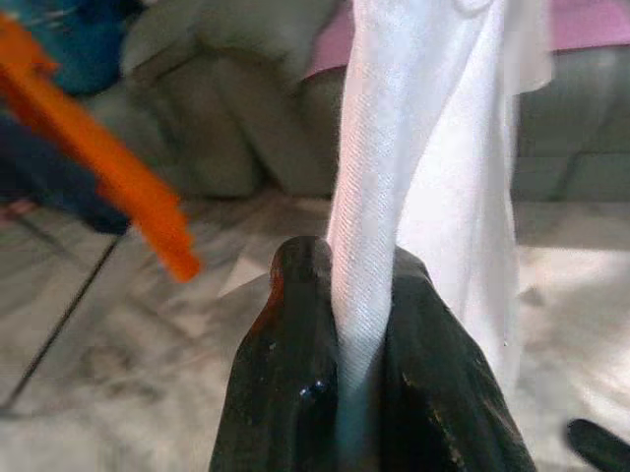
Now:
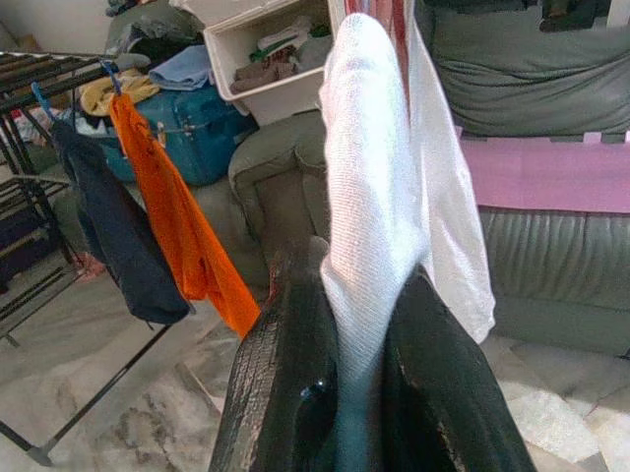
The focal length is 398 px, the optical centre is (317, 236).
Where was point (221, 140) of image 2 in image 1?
[102, 29]
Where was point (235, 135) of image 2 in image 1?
[119, 21]
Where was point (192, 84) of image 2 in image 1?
out of view
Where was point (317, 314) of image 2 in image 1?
on the gripper
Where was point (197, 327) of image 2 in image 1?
[137, 252]
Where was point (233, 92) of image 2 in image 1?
out of view
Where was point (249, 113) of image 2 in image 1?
out of view
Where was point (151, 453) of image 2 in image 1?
[123, 383]
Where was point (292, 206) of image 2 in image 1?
[209, 100]
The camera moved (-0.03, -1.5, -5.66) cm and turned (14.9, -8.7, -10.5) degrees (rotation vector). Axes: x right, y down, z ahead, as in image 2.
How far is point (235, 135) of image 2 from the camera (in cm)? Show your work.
Match in image 1: (119, 21)
Lens distortion: small
Without the rotation = (119, 21) rotated by (-14.9, 8.7, 10.5) degrees = (232, 126)
Shift in y = 126 − 135 = -9 px, too small to triangulate
Depth ≈ 111.5 cm
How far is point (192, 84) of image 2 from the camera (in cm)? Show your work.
Match in image 1: out of view, so can't triangulate
Depth ≈ 103.9 cm
